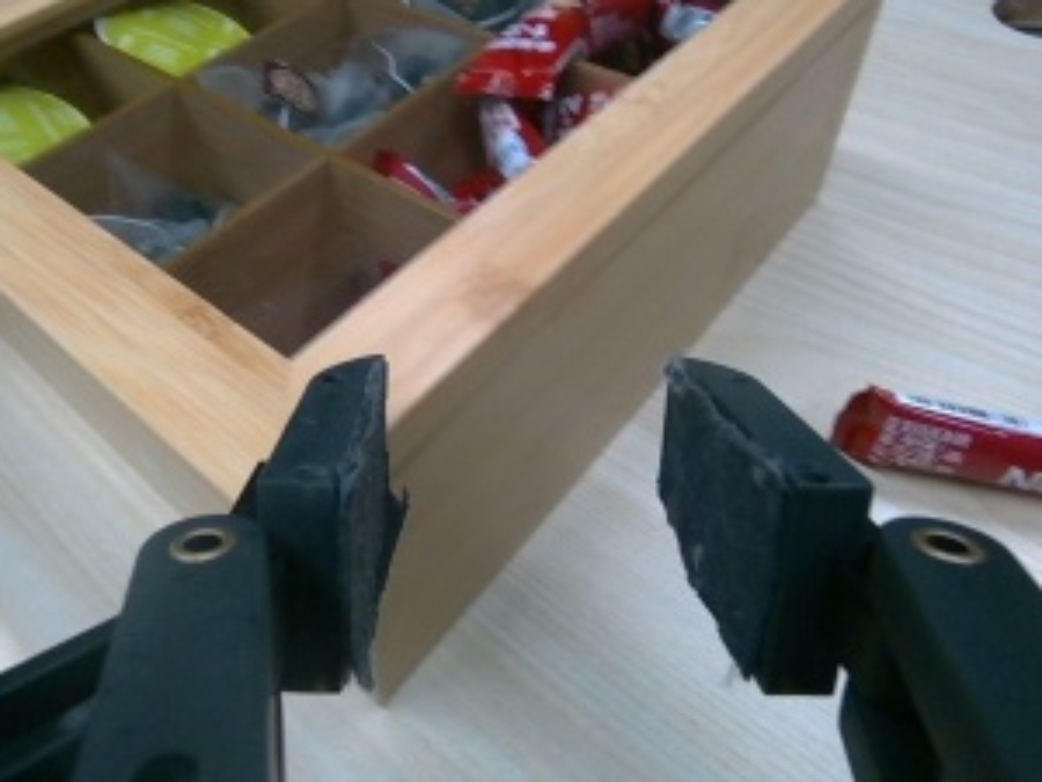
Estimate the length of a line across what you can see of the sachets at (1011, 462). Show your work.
Real size ≈ 1.7 cm
Edges: (1006, 487), (1020, 418)
Size in pixels = sqrt((1020 - 1006)^2 + (487 - 418)^2) = 70 px
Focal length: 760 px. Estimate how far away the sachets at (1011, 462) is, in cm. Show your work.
Depth = focal length * real size / size in pixels = 760 * 1.7 / 70 = 18.5 cm
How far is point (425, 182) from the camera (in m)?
0.20
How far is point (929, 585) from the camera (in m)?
0.06
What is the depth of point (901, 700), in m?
0.06
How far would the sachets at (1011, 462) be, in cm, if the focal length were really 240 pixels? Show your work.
Depth = focal length * real size / size in pixels = 240 * 1.7 / 70 = 5.8 cm
